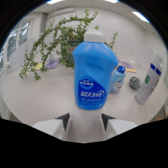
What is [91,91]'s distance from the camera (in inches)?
5.13

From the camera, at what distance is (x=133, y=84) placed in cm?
24.1

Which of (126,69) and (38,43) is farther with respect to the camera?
(126,69)

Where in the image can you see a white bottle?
(150, 79)

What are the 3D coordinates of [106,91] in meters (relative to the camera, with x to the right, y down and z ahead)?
(0.049, 0.016, 0.138)

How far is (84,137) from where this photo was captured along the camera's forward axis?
121 mm

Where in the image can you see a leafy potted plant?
[61,41]

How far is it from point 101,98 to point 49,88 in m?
0.22

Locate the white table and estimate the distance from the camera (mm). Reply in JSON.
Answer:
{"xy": [34, 97], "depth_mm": 204}

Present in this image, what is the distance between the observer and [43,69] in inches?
14.31

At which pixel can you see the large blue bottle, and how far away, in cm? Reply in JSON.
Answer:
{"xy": [92, 76], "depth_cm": 11.0}

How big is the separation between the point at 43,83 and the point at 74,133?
260mm

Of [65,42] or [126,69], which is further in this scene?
[126,69]

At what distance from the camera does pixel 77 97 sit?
6.12 inches

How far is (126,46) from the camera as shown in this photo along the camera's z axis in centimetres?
42.9

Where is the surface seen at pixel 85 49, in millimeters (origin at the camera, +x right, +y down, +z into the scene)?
(2, -50, 84)

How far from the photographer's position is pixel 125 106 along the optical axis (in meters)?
0.19

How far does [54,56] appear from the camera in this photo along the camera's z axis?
55.3cm

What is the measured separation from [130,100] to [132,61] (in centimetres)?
63.5

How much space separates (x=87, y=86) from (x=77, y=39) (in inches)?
13.94

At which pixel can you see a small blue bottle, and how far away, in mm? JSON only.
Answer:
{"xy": [118, 79], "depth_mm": 191}

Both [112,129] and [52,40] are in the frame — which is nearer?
[112,129]
